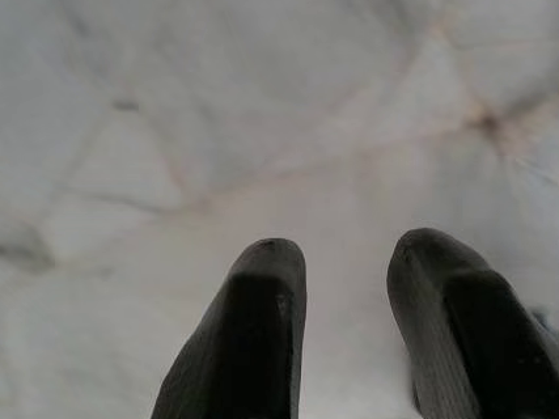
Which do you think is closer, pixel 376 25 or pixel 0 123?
pixel 376 25

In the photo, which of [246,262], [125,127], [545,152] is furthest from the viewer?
[125,127]

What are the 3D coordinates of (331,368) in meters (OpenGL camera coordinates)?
(0.064, -0.193, -0.640)

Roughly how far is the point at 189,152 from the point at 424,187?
0.30 metres

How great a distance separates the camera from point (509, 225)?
0.62m

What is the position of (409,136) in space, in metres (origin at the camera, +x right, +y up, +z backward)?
(0.160, 0.089, -0.650)

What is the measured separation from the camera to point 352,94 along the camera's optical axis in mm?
667

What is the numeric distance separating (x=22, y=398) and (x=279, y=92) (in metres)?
0.54

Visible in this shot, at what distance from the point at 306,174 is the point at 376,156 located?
3.50 inches

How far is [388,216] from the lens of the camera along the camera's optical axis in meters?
0.65

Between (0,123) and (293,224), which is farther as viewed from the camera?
(0,123)

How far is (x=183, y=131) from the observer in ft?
2.34

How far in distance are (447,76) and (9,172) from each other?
64.7 cm

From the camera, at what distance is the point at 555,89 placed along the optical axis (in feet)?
2.05

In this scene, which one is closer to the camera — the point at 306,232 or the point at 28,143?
the point at 306,232

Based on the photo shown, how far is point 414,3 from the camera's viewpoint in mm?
666

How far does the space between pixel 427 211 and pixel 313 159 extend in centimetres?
15.4

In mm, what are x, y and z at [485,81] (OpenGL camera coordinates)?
(252, 157, -641)

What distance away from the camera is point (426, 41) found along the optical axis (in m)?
0.66

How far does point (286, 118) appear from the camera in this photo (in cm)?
67.9

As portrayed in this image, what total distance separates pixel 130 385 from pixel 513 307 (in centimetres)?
69.9

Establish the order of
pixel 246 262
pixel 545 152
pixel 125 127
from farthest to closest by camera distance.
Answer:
pixel 125 127, pixel 545 152, pixel 246 262

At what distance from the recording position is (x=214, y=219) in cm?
68.4
